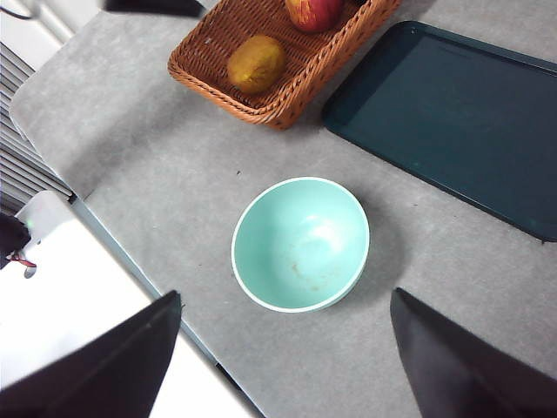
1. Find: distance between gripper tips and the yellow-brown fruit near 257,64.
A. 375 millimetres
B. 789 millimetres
A. 375 millimetres
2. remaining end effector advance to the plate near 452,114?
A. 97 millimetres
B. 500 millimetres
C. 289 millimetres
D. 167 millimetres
C. 289 millimetres
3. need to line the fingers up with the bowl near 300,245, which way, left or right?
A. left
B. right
B. right
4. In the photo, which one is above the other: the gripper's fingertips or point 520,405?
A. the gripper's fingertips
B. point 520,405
A. the gripper's fingertips
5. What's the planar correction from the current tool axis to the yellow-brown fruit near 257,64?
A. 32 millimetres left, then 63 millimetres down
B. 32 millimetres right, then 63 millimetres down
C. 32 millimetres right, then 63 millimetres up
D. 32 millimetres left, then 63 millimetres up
D. 32 millimetres left, then 63 millimetres up
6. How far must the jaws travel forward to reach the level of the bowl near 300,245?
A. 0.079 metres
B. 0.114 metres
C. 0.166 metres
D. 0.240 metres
D. 0.240 metres
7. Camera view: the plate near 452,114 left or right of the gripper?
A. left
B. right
B. right
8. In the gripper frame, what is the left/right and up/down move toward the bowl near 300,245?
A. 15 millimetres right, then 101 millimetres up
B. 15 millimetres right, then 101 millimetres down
B. 15 millimetres right, then 101 millimetres down
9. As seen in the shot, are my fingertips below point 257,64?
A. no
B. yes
B. yes
